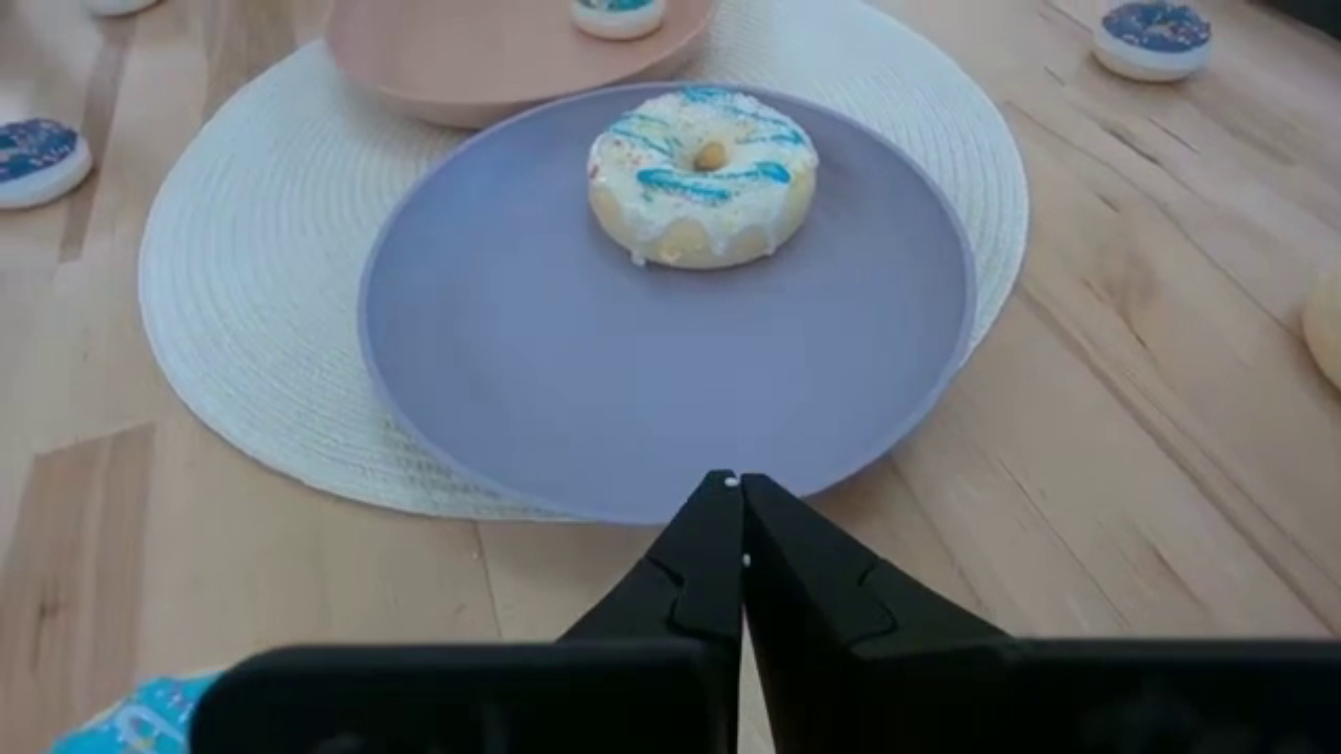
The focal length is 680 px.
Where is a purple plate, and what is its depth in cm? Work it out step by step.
Pixel: (627, 359)
Edge pixels: (361, 303), (973, 303)
Size in the image = 973 - 361 = 612 px
True size ≈ 18.8 cm
Distance from the camera = focal length · true size / size in the image = 680 · 18.8 / 612 = 20.9 cm
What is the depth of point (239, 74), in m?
0.35
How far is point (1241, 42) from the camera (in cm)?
33.2
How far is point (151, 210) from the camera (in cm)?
28.5
